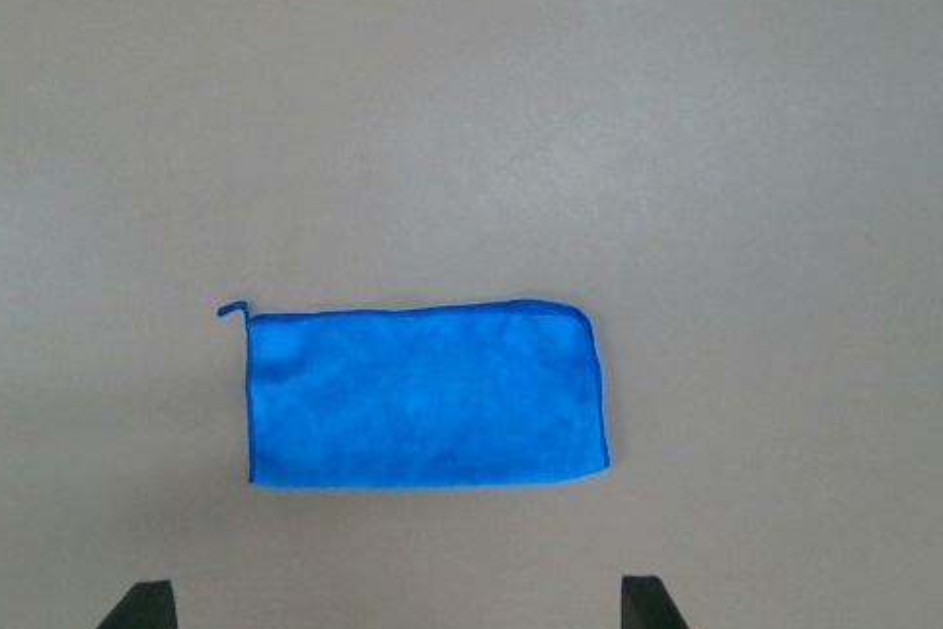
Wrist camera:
What's the actual width across the blue cloth?
Options: 10.1cm | 14.6cm
-> 14.6cm
